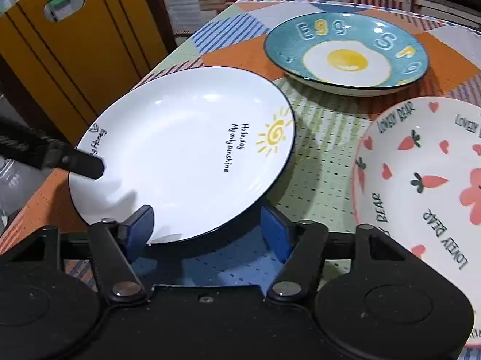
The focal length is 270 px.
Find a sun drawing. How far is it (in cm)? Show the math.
Position in the image: (275, 131)
Endpoints: (262, 151), (289, 109)
Apparent size = sqrt((289 - 262)^2 + (151 - 109)^2) = 50 px
Real size: about 4.0 cm
Distance from the camera = focal length * real size / apparent size = 270 * 4.0 / 50 = 21.6 cm
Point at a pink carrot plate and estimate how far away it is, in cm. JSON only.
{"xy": [429, 199], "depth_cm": 14.5}
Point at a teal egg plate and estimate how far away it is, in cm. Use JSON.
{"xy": [345, 53], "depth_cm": 29.4}
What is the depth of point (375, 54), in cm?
27.8
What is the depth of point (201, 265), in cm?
17.4
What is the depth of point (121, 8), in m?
0.52
